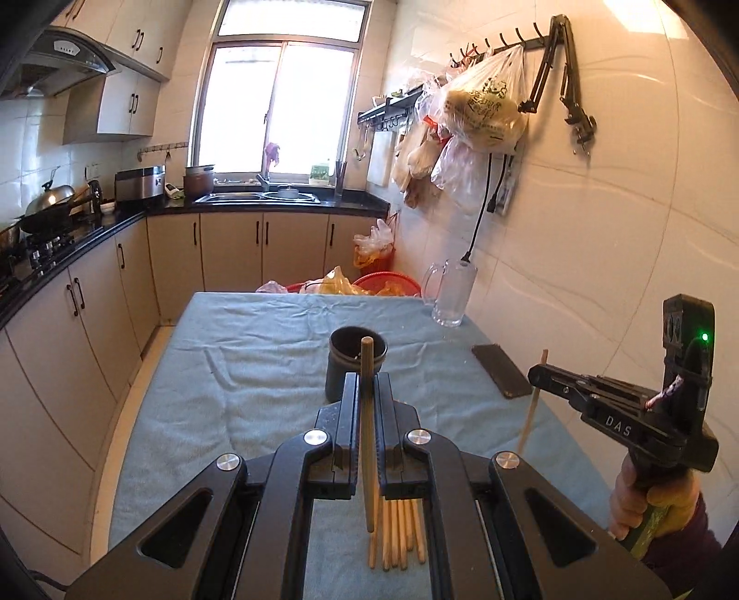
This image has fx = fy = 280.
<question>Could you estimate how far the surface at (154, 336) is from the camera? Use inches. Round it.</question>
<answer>56in.</answer>
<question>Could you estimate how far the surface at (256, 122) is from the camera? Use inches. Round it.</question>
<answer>64in.</answer>
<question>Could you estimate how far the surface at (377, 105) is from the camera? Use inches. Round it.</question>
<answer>52in.</answer>
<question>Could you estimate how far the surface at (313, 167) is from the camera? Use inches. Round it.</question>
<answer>74in.</answer>
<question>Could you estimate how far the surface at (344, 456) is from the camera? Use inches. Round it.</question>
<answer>3in.</answer>
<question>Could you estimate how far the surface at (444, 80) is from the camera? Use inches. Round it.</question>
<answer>29in.</answer>
